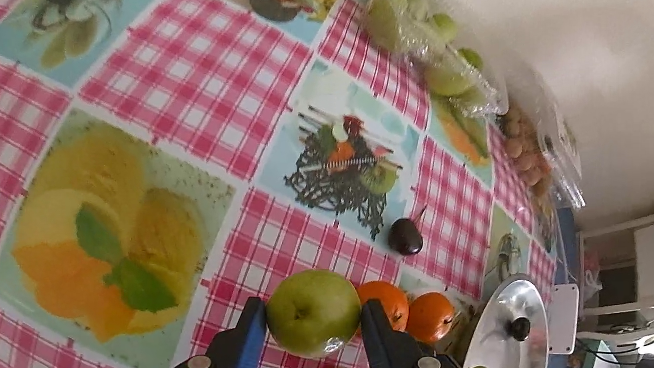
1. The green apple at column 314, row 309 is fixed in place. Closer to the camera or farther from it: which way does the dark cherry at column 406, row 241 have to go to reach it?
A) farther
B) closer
B
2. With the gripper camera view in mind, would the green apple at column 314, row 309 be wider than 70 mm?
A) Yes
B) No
B
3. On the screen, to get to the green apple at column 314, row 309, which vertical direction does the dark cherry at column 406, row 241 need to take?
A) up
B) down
B
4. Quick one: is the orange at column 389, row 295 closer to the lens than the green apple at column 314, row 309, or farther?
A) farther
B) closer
A
